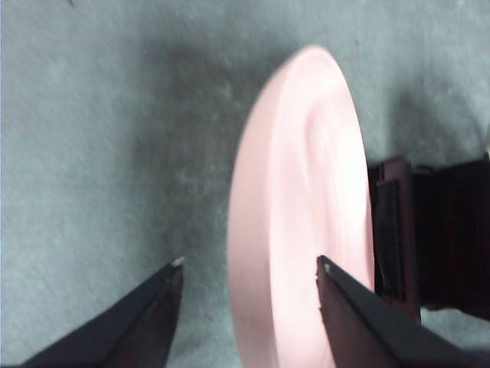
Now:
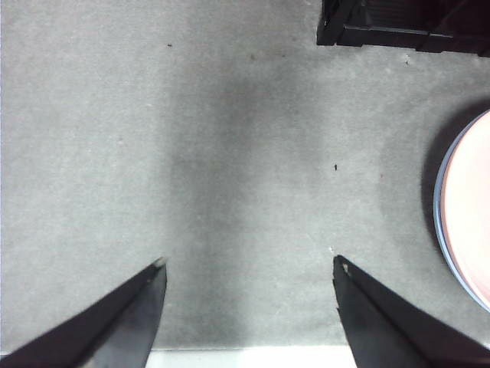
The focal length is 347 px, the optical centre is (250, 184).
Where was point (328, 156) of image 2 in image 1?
out of view
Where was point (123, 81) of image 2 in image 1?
out of view
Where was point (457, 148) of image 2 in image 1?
out of view
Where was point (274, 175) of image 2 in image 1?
out of view
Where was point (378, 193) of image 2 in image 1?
out of view
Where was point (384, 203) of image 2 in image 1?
out of view
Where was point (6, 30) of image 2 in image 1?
out of view
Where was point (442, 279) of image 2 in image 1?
out of view
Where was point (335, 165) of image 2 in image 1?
out of view
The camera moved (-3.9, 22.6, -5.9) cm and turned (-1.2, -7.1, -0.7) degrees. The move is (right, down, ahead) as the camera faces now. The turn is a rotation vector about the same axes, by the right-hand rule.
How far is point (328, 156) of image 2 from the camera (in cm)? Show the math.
Same point in image 1: out of view, so can't triangulate
Estimated depth ≈ 31.5 cm
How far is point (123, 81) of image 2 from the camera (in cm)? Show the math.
Same point in image 1: out of view, so can't triangulate
Estimated depth ≈ 30.3 cm
